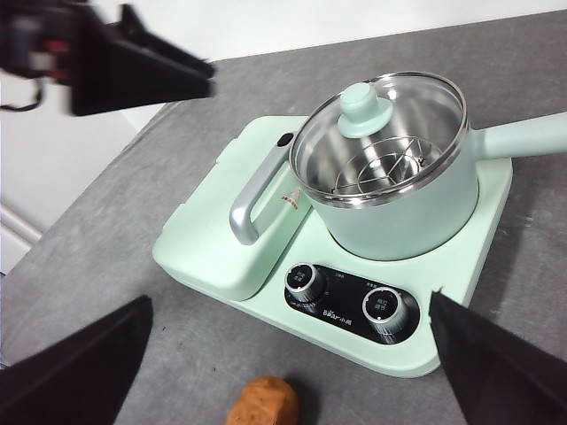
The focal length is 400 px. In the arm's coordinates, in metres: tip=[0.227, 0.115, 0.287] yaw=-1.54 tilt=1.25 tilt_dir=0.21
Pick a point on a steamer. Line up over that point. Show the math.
Steamer: at (399, 189)
Going straight down, the gripper lands: below the picture
Error right in the picture: about 0.033 m
Error up in the picture: about 0.163 m
Picture right, in the arm's axes = (cos(yaw), sin(yaw)) = (cos(-1.54), sin(-1.54)) = (0.031, -1.000)
Picture up, in the arm's axes = (-sin(yaw), cos(yaw)) = (1.000, 0.031)
Move = error right * picture right + error up * picture up = 0.033 * (0.031, -1.000) + 0.163 * (1.000, 0.031) = (0.164, -0.028) m
Goal = tip + move = (0.227, 0.115) + (0.164, -0.028) = (0.391, 0.087) m
Distance to move = sqrt(0.164^2 + (-0.028)^2) = 0.166 m
Lined up already (within 0.02 m)? 0.166 >= 0.02, so no
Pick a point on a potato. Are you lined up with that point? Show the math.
Potato: at (263, 403)
Going straight down, the gripper lands: below the picture
Error right in the picture: about -0.133 m
Error up in the picture: about 0.073 m
Picture right, in the arm's axes = (cos(yaw), sin(yaw)) = (cos(-1.54), sin(-1.54)) = (0.031, -1.000)
Picture up, in the arm's axes = (-sin(yaw), cos(yaw)) = (1.000, 0.031)
Move = error right * picture right + error up * picture up = -0.133 * (0.031, -1.000) + 0.073 * (1.000, 0.031) = (0.069, 0.135) m
Goal = tip + move = (0.227, 0.115) + (0.069, 0.135) = (0.296, 0.250) m
Distance to move = sqrt(0.069^2 + 0.135^2) = 0.152 m
Lined up (within 0.02 m)? 0.152 >= 0.02, so no
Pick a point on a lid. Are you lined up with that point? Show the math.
Lid: at (376, 133)
Going straight down, the gripper lands: below the picture
Error right in the picture: about 0.030 m
Error up in the picture: about 0.236 m
Picture right, in the arm's axes = (cos(yaw), sin(yaw)) = (cos(-1.54), sin(-1.54)) = (0.031, -1.000)
Picture up, in the arm's axes = (-sin(yaw), cos(yaw)) = (1.000, 0.031)
Move = error right * picture right + error up * picture up = 0.030 * (0.031, -1.000) + 0.236 * (1.000, 0.031) = (0.237, -0.023) m
Goal = tip + move = (0.227, 0.115) + (0.237, -0.023) = (0.464, 0.092) m
Distance to move = sqrt(0.237^2 + (-0.023)^2) = 0.238 m
Lined up (within 0.02 m)? 0.238 >= 0.02, so no
